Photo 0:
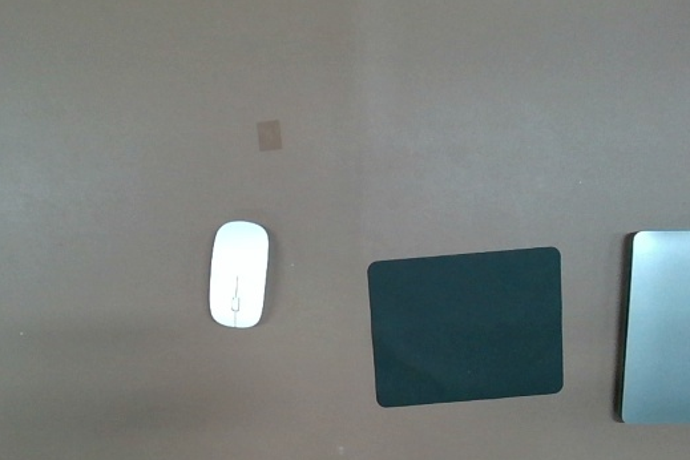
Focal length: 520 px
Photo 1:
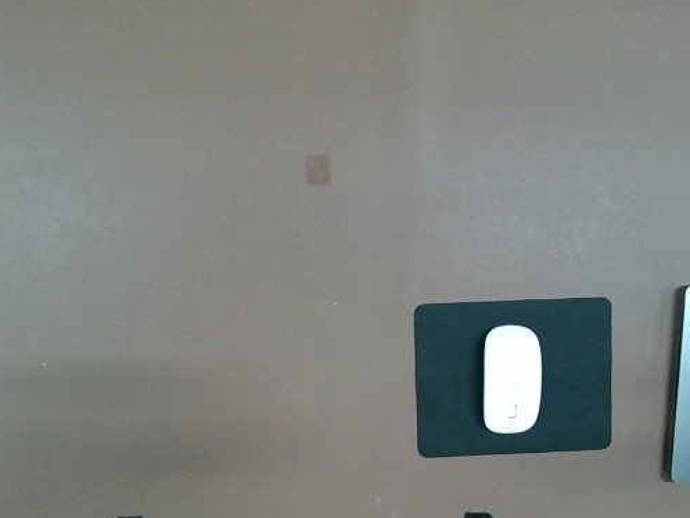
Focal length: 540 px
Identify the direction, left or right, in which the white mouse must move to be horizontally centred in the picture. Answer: Left.
